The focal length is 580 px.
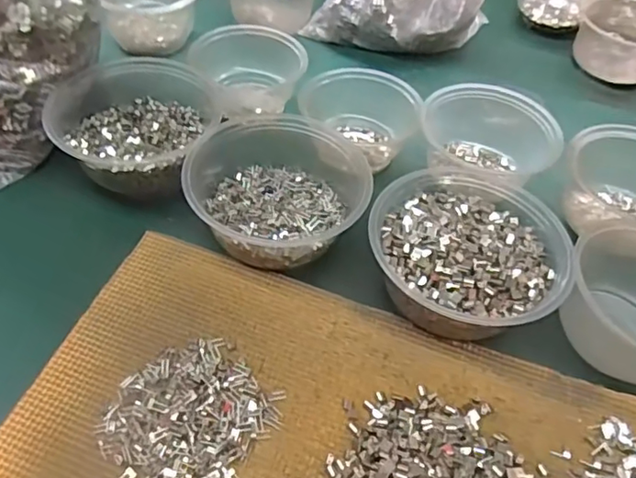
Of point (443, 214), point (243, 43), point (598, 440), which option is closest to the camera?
point (598, 440)

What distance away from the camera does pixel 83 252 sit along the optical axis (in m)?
0.459

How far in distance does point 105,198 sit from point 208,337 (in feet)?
0.591

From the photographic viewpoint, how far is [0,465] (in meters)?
0.315

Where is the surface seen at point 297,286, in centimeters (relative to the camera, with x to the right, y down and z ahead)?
(-1.5, 3.4, 41.6)

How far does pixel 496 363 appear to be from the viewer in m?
0.393

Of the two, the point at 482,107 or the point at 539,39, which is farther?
the point at 539,39

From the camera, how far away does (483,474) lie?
0.329 meters

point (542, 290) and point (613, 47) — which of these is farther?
point (613, 47)

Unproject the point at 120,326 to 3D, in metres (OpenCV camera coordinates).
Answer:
(-0.133, 0.059, 0.383)

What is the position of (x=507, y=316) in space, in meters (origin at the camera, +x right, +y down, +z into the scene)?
(0.119, 0.048, 0.364)

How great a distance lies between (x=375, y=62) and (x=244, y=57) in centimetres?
15.3

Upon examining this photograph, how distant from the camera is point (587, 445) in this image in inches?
14.09

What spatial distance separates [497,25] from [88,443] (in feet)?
2.048

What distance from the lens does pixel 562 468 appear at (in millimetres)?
348

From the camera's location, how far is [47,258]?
0.448 meters

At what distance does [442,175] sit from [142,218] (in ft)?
0.857

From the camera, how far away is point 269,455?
0.337m

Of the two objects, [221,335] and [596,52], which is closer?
[221,335]

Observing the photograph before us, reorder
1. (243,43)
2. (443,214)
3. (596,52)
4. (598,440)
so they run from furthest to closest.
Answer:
(596,52) > (243,43) > (443,214) > (598,440)

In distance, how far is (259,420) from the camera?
13.67 inches

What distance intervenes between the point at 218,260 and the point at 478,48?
16.73 inches

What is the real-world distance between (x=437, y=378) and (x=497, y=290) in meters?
0.071
